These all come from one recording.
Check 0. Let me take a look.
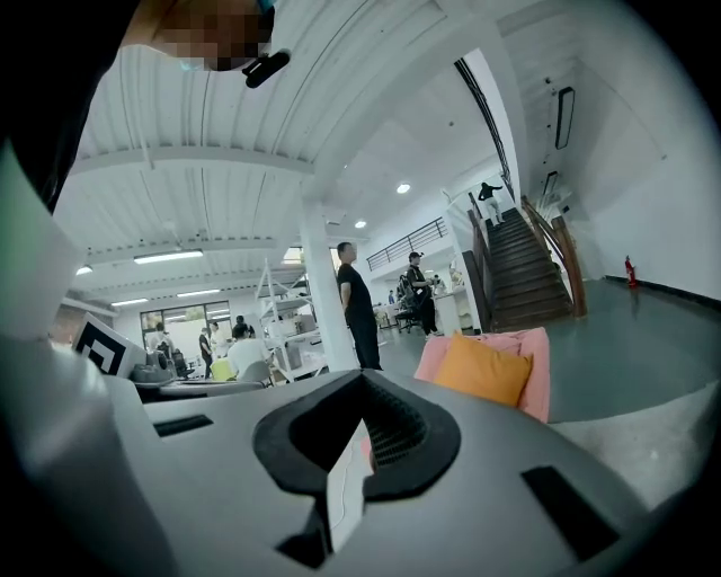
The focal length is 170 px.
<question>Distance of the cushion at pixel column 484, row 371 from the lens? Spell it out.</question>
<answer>fifty-six centimetres</answer>
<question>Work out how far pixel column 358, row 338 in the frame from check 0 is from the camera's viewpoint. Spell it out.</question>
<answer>one hundred eighty-one centimetres</answer>
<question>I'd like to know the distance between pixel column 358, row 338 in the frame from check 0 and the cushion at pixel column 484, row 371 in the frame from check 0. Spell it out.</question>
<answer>one hundred thirty-eight centimetres</answer>
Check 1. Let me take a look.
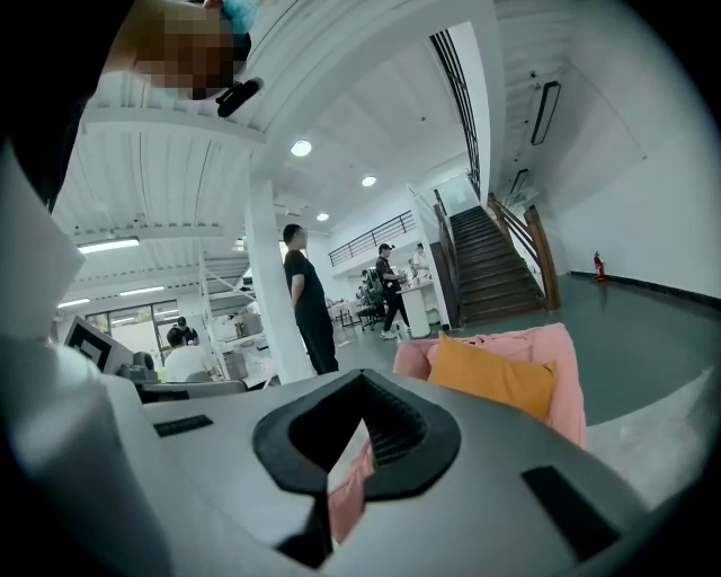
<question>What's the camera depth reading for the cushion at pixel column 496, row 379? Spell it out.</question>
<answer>thirty-six centimetres</answer>
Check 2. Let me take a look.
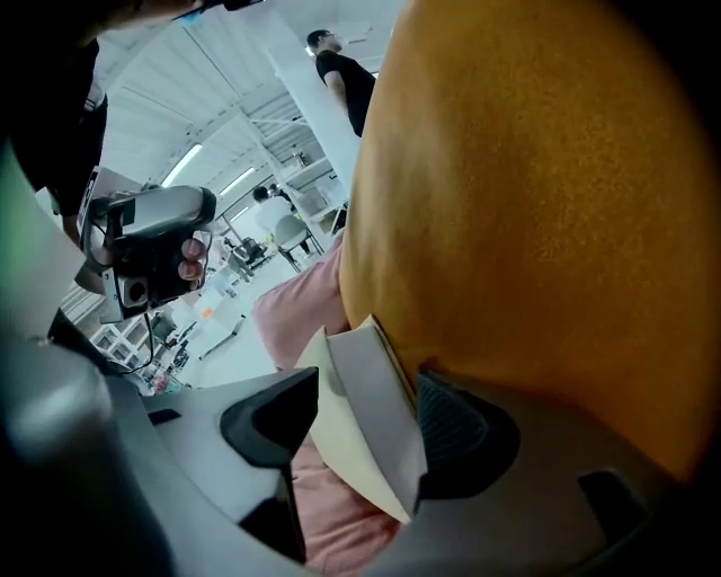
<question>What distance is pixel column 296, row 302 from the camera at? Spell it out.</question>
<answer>twenty-six centimetres</answer>
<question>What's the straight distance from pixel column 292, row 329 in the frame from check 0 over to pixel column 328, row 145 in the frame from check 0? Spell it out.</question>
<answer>two hundred seven centimetres</answer>
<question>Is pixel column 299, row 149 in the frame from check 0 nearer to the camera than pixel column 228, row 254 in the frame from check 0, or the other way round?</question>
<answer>pixel column 299, row 149 in the frame from check 0</answer>
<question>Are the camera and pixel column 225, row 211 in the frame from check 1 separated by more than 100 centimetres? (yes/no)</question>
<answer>yes</answer>
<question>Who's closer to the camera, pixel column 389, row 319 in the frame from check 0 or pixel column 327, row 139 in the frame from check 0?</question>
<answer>pixel column 327, row 139 in the frame from check 0</answer>
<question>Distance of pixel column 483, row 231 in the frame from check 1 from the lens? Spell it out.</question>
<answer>three hundred seventy centimetres</answer>
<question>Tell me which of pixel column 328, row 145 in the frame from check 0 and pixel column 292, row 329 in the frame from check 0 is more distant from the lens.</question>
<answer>pixel column 292, row 329 in the frame from check 0</answer>
